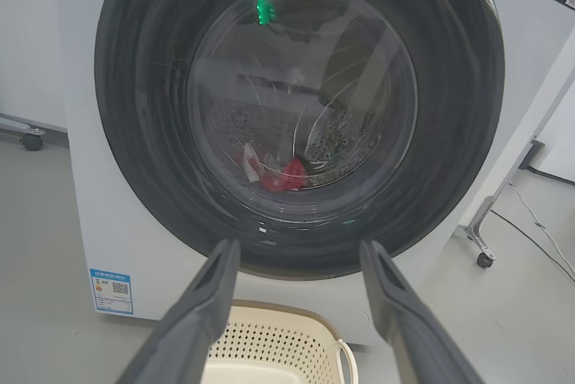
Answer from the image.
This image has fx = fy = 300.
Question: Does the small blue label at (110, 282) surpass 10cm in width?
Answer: no

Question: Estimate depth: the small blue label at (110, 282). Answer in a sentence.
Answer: The range from the camera to the small blue label at (110, 282) is 51.0cm.

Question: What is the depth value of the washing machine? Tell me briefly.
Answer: The scene depth at the washing machine is 45.1cm.

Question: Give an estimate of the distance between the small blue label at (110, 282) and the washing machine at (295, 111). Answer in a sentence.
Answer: The real-world distance between the small blue label at (110, 282) and the washing machine at (295, 111) is approximately 42.0cm.

